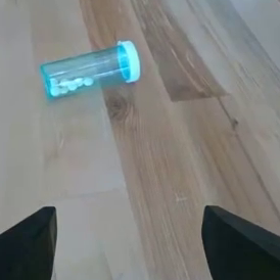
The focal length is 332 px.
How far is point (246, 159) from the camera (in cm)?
19.6
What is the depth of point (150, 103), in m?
0.220
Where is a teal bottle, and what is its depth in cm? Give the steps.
Position in the image: (87, 70)
Opposite edges: (42, 82), (139, 58)
Size in pixels = sqrt((139 - 42)^2 + (82 - 58)^2) = 100 px
True size: about 6.5 cm
Depth = focal length * true size / size in pixels = 332 * 6.5 / 100 = 21.6 cm
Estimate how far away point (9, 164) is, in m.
0.192
